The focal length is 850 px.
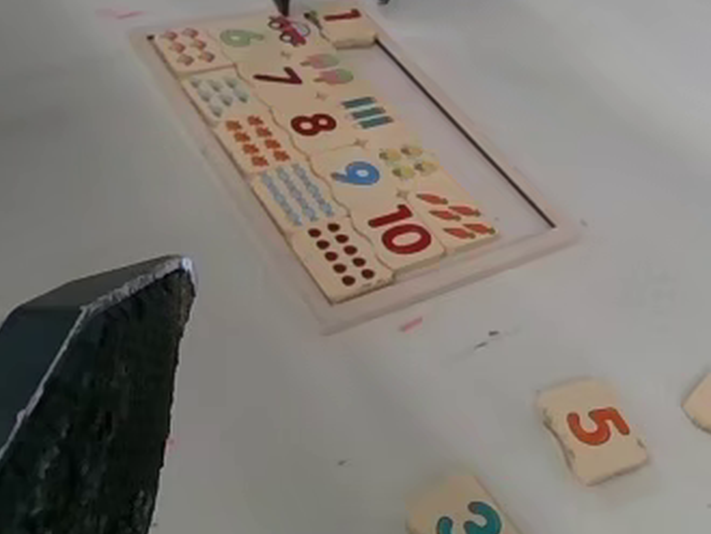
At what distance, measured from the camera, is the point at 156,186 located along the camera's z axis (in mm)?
342

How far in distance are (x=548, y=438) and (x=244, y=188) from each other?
0.510ft

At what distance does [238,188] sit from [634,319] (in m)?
0.168

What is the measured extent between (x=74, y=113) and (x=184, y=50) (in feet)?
0.217

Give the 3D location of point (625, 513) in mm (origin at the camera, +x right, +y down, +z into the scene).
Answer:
(87, 80, 270)

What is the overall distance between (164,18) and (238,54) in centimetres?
5.0

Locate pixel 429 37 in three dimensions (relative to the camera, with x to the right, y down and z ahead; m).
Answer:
(0.040, -0.125, 0.452)

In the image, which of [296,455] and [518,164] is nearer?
[296,455]

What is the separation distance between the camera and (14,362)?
0.231 feet

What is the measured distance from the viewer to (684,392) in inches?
12.16

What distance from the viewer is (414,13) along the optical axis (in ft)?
1.533

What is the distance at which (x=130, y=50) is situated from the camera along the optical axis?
40.2cm

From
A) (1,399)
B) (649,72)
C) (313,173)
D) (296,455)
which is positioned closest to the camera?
(1,399)

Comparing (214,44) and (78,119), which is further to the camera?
(214,44)

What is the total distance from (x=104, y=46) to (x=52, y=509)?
0.368 metres

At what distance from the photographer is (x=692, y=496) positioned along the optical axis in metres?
0.278

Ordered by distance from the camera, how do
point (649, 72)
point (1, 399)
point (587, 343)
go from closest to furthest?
1. point (1, 399)
2. point (587, 343)
3. point (649, 72)

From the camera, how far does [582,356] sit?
0.315 metres

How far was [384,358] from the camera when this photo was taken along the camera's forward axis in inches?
11.81

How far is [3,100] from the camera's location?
36.4 cm

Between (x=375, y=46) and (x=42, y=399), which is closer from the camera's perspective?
(x=42, y=399)

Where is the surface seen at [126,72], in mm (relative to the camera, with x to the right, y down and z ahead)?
(-106, -90, 391)

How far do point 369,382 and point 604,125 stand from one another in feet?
0.691
